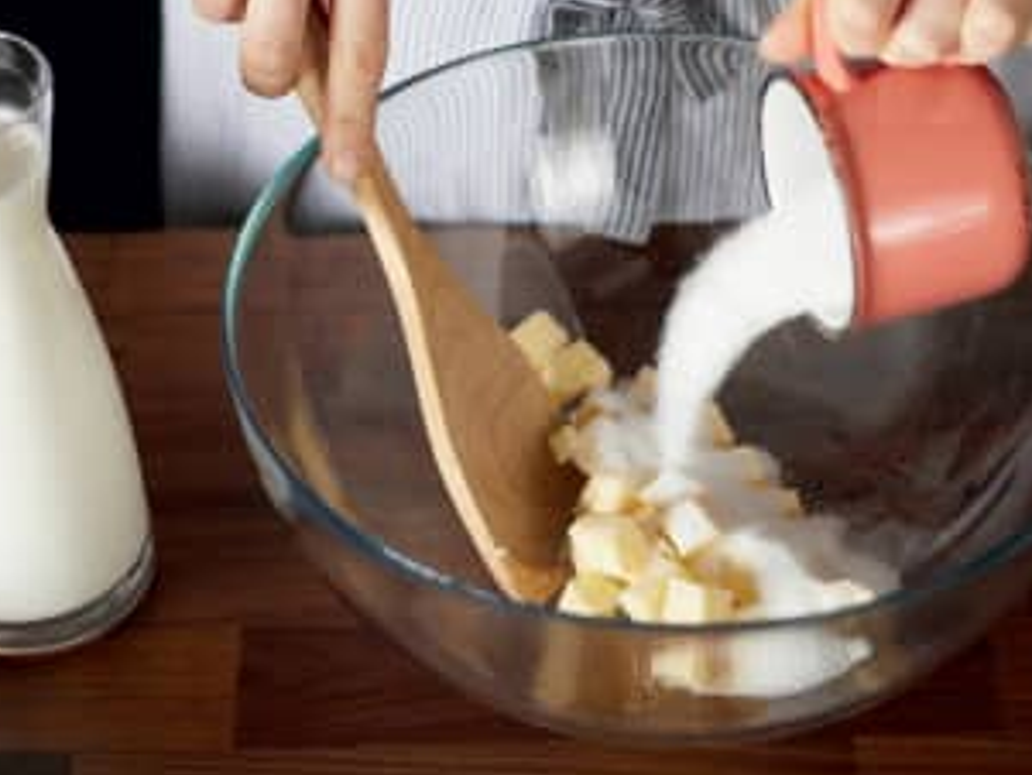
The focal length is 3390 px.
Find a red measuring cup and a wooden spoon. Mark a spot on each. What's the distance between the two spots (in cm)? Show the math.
Red measuring cup: pixel (917, 176), depth ≈ 94.6 cm
Wooden spoon: pixel (468, 389), depth ≈ 101.2 cm
Gap in the image plane ≈ 14.2 cm
Depth gap = 101.2 - 94.6 = 6.6 cm
Straight-line distance = √(gap in the image plane² + depth gap²) = √(14.2² + 6.6²) = 15.7 cm
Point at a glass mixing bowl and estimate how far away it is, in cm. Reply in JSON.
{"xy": [612, 269], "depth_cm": 112.6}
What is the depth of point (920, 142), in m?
0.95
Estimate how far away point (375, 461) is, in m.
1.06
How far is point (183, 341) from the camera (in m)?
1.12
